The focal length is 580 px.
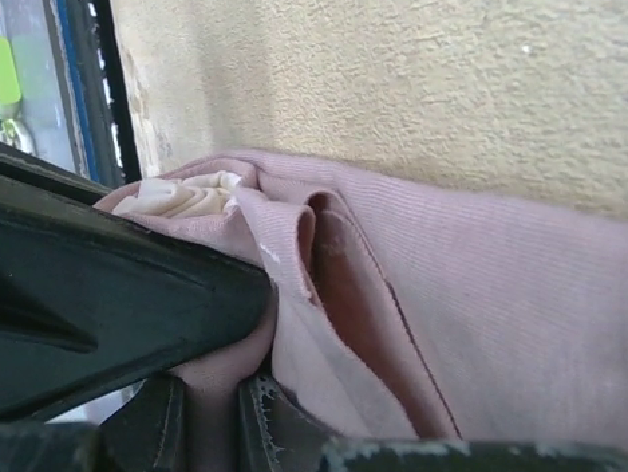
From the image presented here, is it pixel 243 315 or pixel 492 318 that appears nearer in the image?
pixel 492 318

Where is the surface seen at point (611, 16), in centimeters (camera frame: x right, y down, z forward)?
(2.6, -2.0, 5.6)

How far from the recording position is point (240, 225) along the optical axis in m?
0.111

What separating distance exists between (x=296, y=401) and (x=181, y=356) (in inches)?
0.92

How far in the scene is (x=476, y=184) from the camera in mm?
74

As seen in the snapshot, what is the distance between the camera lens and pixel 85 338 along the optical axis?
0.346 ft

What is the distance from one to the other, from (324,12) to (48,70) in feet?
1.045

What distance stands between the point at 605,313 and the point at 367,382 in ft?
0.126

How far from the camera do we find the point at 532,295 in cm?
6.8

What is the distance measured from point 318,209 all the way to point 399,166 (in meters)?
0.019

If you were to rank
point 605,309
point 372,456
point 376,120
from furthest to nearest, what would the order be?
point 376,120 > point 605,309 > point 372,456

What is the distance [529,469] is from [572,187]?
37 millimetres

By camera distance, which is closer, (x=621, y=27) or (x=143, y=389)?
(x=621, y=27)

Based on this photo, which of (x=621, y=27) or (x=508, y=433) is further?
(x=508, y=433)

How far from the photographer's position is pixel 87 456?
0.122 feet

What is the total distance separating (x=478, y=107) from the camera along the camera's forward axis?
0.234 feet

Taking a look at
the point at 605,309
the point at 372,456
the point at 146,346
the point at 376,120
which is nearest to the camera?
the point at 372,456

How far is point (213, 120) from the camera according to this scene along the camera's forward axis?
146 mm

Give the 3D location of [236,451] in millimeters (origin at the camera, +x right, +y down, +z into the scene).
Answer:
(-16, 44, 117)

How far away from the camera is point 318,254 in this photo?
102mm

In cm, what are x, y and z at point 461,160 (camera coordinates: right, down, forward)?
(1.8, -0.9, 7.5)

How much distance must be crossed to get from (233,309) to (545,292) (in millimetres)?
60

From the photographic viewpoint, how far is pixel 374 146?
0.091 metres
